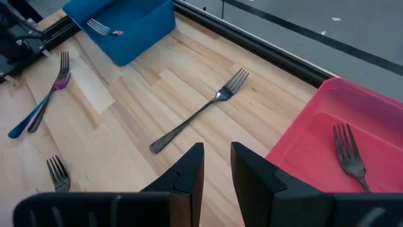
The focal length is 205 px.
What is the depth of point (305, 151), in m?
0.28
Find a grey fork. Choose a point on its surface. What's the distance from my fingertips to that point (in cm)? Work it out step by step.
Where the fingertips would meet: at (220, 150), depth ≈ 10.9 cm
Grey fork: at (348, 154), depth ≈ 26.2 cm
Ahead = object depth - fingertip depth = 26.2 - 10.9 = 15.3 cm
Right of the fingertips ≈ 18.2 cm
Down from the fingertips ≈ 3.3 cm
Total distance = √(ahead² + right² + down²) = √(15.3² + 18.2² + 3.3²) = 24.0 cm
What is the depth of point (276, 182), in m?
0.07
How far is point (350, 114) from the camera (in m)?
0.28
